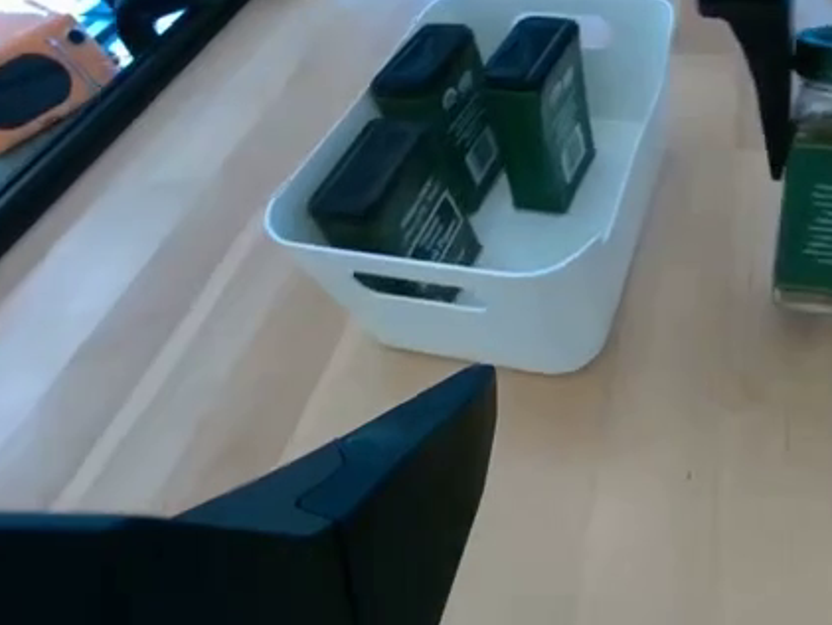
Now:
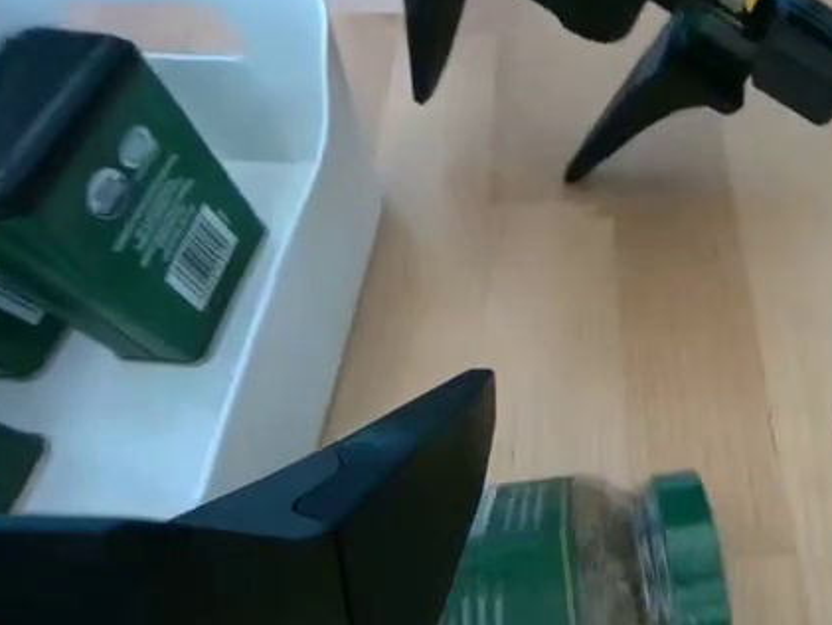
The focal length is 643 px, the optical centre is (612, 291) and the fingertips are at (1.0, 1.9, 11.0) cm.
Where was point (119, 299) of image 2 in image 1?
[535, 163]
